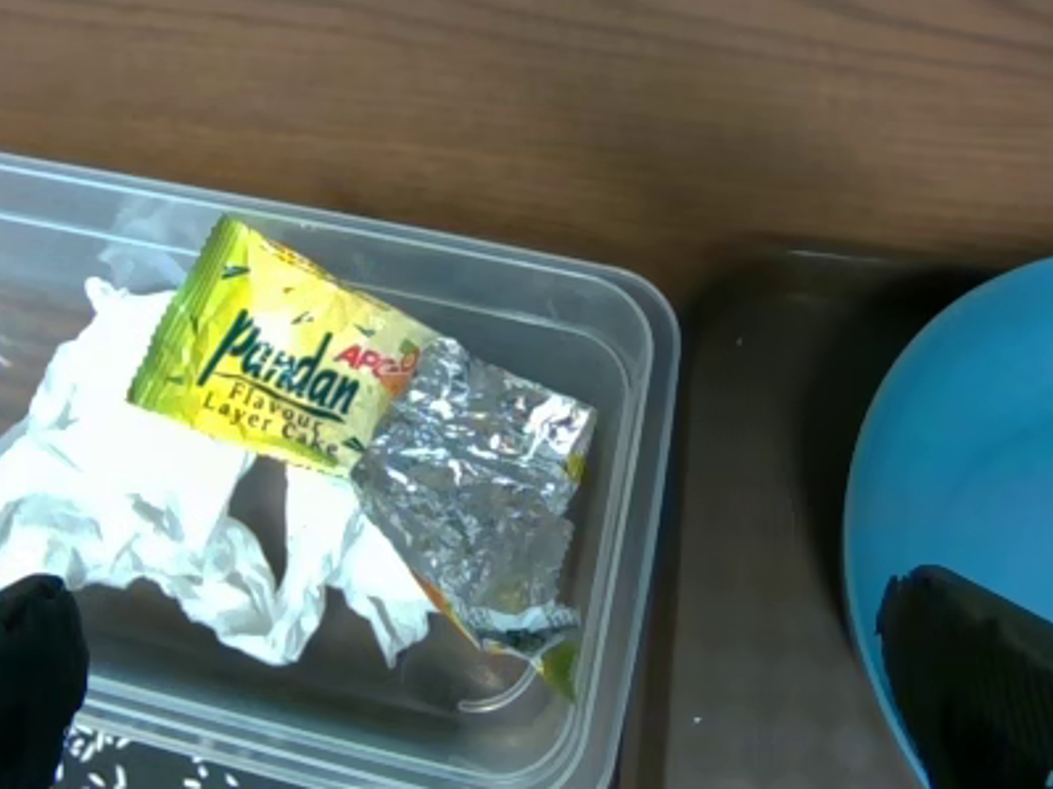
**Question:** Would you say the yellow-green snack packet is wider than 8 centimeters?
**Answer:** No

